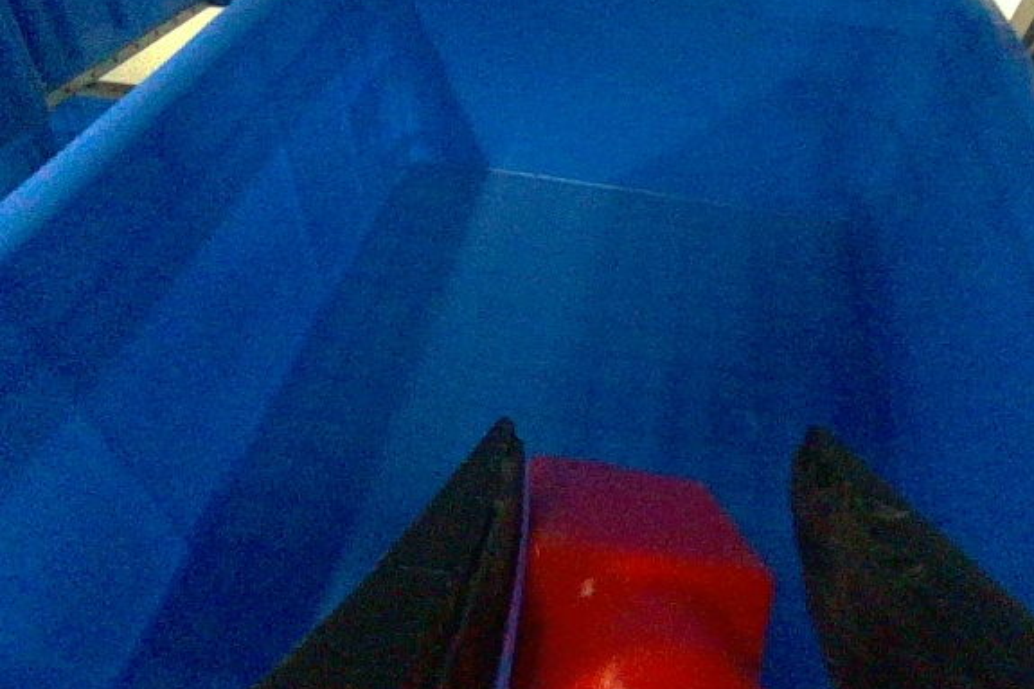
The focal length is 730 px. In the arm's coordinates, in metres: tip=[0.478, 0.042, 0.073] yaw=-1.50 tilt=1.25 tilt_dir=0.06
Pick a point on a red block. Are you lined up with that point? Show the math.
Red block: pixel (641, 578)
Going straight down, the gripper lands at: (644, 463)
Gap right in the picture ≈ -0.002 m
Gap up in the picture ≈ -0.021 m
Picture right, in the arm's axes = (cos(yaw), sin(yaw)) = (cos(-1.50), sin(-1.50)) = (0.071, -0.997)
Picture up, in the arm's axes = (-sin(yaw), cos(yaw)) = (0.997, 0.071)
Move = gap right × picture right + gap up × picture up = -0.002 × (0.071, -0.997) + (-0.021) × (0.997, 0.071) = (-0.021, 0.001) m
New position = tip + move = (0.478, 0.042) + (-0.021, 0.001) = (0.457, 0.043) m
Length of the move = √((-0.021)² + 0.001²) = 0.021 m
Lined up (within 0.02 m)? 0.021 ≥ 0.02, so no
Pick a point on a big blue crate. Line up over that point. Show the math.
Big blue crate: pixel (272, 193)
Going straight down, the gripper lands at: (644, 463)
Gap right in the picture ≈ -0.135 m
Gap up in the picture ≈ 0.172 m
Picture right, in the arm's axes = (cos(yaw), sin(yaw)) = (cos(-1.50), sin(-1.50)) = (0.071, -0.997)
Picture up, in the arm's axes = (-sin(yaw), cos(yaw)) = (0.997, 0.071)
Move = gap right × picture right + gap up × picture up = -0.135 × (0.071, -0.997) + 0.172 × (0.997, 0.071) = (0.162, 0.147) m
New position = tip + move = (0.478, 0.042) + (0.162, 0.147) = (0.640, 0.189) m
Length of the move = √(0.162² + 0.147²) = 0.219 m
Lined up already (within 0.02 m)? 0.219 ≥ 0.02, so no
